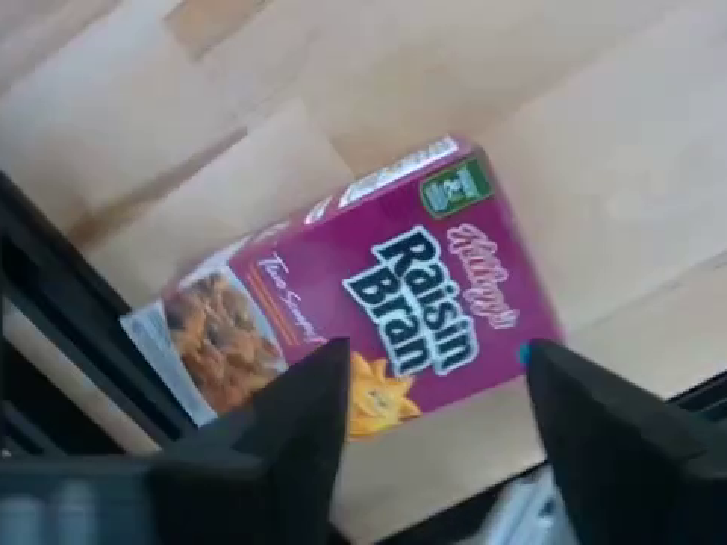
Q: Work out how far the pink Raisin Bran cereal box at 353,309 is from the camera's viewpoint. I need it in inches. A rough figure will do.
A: 6 inches
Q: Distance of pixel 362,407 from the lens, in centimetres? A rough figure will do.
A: 17 centimetres
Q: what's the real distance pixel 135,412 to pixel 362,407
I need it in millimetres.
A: 106 millimetres
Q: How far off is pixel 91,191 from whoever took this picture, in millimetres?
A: 194 millimetres
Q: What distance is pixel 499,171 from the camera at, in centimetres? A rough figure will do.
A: 18 centimetres
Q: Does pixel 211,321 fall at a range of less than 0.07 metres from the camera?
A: No
